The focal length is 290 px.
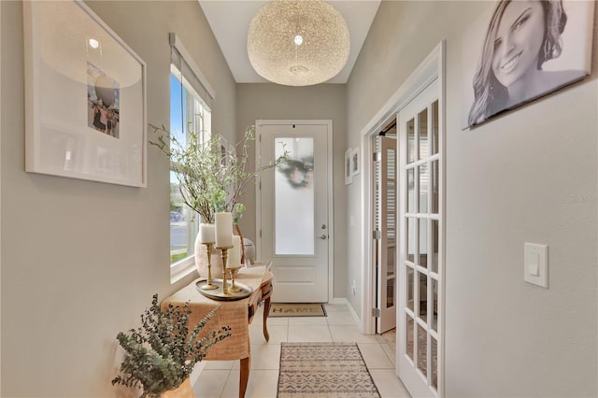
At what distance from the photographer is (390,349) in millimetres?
2547

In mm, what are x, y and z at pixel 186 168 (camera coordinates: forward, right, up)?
(1717, -678, 183)

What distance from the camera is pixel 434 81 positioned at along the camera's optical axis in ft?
5.14

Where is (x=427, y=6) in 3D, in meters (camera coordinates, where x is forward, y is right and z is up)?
(1.50, 0.67, 1.01)

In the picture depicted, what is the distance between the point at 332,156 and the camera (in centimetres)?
375

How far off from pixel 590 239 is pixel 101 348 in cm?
156

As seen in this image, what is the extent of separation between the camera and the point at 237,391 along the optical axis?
2002 mm

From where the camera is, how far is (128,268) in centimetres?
125

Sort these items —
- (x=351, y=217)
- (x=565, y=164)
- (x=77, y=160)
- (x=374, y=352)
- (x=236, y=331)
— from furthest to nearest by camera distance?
(x=351, y=217), (x=374, y=352), (x=236, y=331), (x=77, y=160), (x=565, y=164)

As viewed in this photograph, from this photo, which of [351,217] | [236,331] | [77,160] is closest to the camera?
[77,160]

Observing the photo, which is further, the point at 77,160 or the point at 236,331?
the point at 236,331

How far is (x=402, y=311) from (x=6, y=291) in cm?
206

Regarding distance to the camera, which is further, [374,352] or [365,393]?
[374,352]

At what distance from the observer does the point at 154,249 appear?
1.50 meters

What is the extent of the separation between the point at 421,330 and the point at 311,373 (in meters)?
0.96

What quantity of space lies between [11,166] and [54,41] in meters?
0.39

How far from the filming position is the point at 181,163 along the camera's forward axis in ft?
5.81

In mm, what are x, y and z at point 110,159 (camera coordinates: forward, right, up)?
(1088, -719, 152)

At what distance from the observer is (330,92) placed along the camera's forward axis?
3764mm

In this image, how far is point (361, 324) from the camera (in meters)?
2.91

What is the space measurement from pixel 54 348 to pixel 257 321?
2.55 metres

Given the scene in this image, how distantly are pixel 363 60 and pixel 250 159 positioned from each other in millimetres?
1791

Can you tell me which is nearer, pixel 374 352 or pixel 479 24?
pixel 479 24
